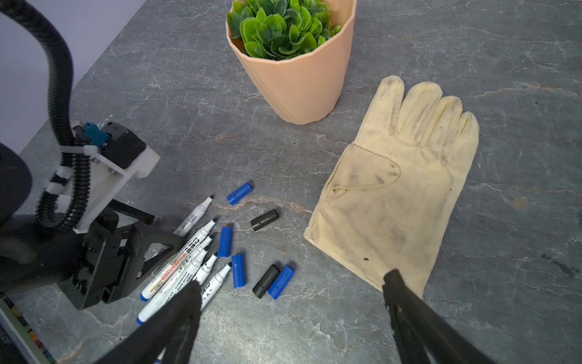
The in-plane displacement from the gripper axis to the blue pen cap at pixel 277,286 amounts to 17 millimetres left and 116 millimetres down.
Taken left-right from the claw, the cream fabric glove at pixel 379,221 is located 99 millimetres right.
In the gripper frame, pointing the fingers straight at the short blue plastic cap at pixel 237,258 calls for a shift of 66 millimetres left and 107 millimetres down.
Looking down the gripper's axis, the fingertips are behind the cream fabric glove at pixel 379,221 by 123 millimetres.
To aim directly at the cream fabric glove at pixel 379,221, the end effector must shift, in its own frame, down.
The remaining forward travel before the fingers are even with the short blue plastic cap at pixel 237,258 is 116 millimetres.
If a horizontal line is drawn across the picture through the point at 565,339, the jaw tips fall above it.
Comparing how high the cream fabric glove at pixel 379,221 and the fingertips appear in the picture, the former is higher.
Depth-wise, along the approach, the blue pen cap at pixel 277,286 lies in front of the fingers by 88 millimetres.
